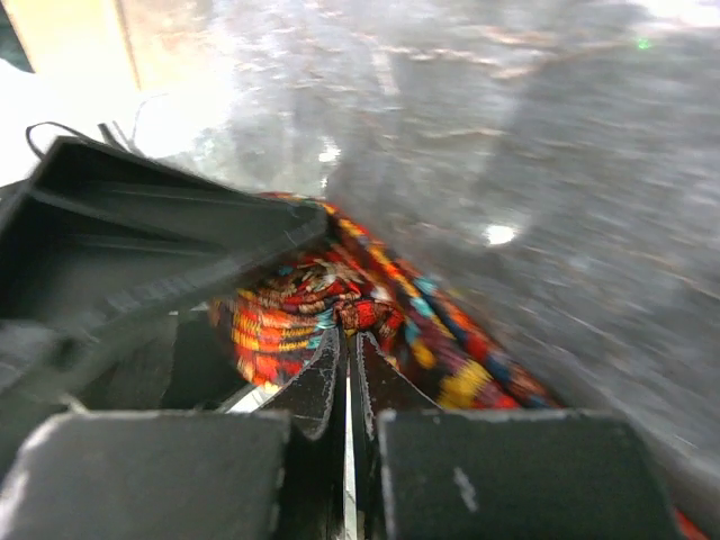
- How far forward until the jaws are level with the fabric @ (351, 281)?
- About 8 mm, forward only.
